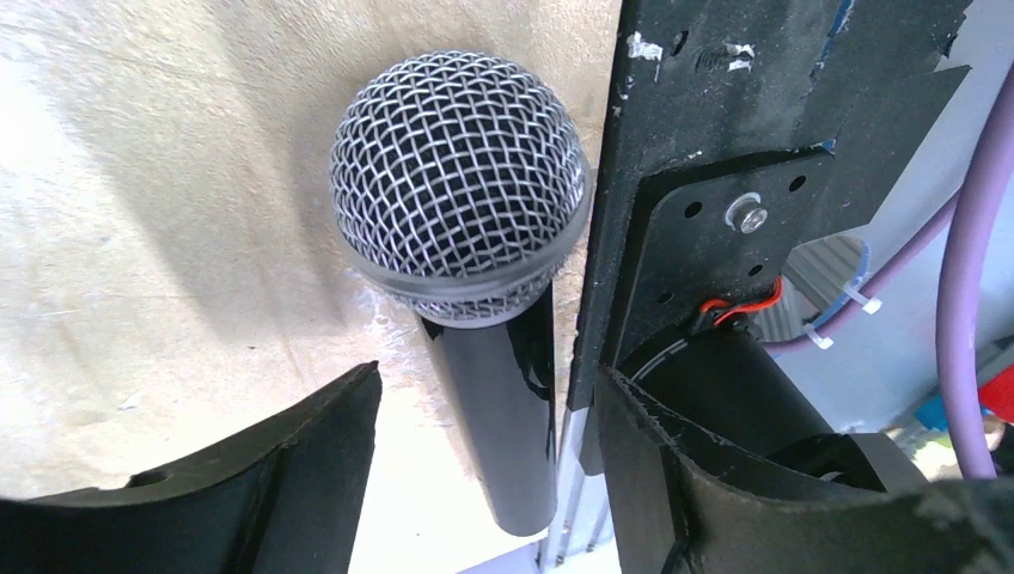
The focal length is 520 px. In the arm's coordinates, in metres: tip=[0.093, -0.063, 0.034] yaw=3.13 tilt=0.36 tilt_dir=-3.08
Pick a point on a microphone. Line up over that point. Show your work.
Microphone: at (463, 173)
Spot straight below the gripper: (459, 308)
Error right in the image: about -0.006 m
Error up in the image: about 0.076 m
Image right, in the arm's axes = (cos(yaw), sin(yaw)) = (cos(3.13), sin(3.13)) = (-1.000, 0.012)
Image up, in the arm's axes = (-sin(yaw), cos(yaw)) = (-0.012, -1.000)
Move = error right * image right + error up * image up = -0.006 * (-1.000, 0.012) + 0.076 * (-0.012, -1.000) = (0.005, -0.076) m
Target = tip + move = (0.093, -0.063) + (0.005, -0.076) = (0.098, -0.139) m
Length of the move = sqrt(0.005^2 + (-0.076)^2) = 0.076 m
Lined up to begin with (within 0.02 m)? 0.076 >= 0.02, so no
